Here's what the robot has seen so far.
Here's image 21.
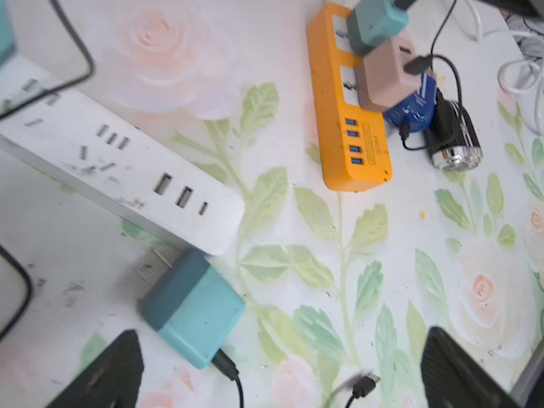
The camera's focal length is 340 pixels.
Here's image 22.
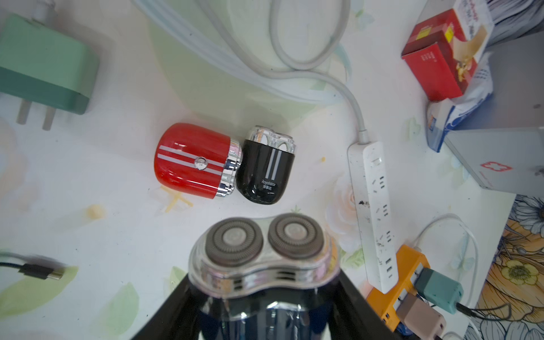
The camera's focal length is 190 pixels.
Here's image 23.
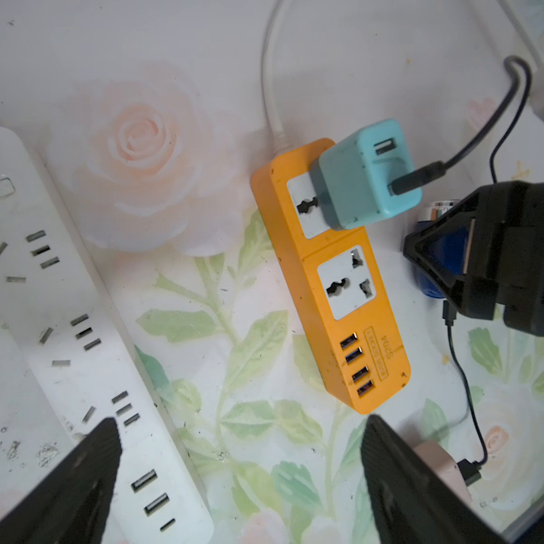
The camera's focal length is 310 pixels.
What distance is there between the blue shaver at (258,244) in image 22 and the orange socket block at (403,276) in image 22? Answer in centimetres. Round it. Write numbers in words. Thirty-six centimetres
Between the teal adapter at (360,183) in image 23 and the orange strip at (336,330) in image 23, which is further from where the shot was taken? The orange strip
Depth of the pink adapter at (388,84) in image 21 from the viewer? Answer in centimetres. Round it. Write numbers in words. Twenty-seven centimetres
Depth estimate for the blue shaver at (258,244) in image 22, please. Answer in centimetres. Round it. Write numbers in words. Seven centimetres
